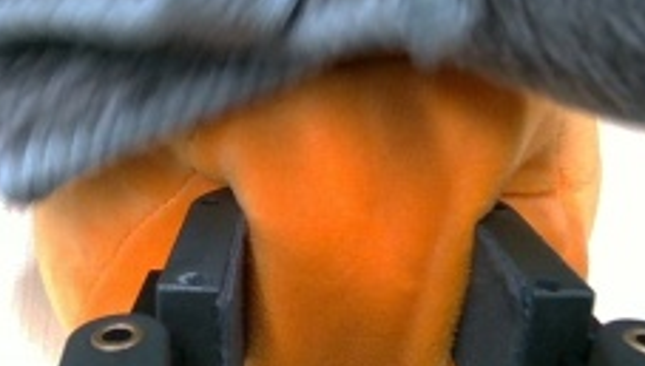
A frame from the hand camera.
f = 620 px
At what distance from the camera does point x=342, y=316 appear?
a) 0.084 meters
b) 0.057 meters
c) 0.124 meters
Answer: a
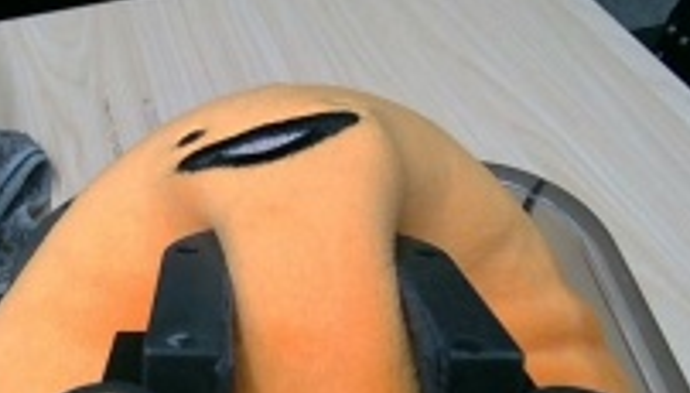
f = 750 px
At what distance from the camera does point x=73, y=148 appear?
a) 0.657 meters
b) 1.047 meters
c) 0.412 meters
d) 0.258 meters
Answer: c
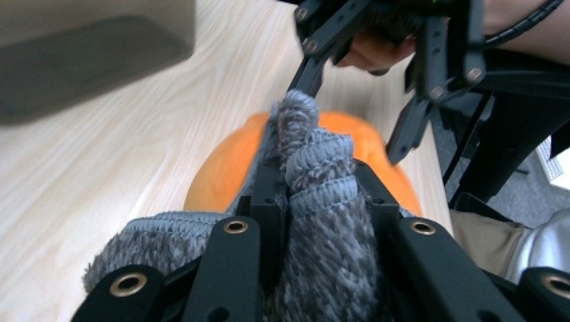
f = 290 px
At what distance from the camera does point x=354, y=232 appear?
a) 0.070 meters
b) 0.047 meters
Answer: a
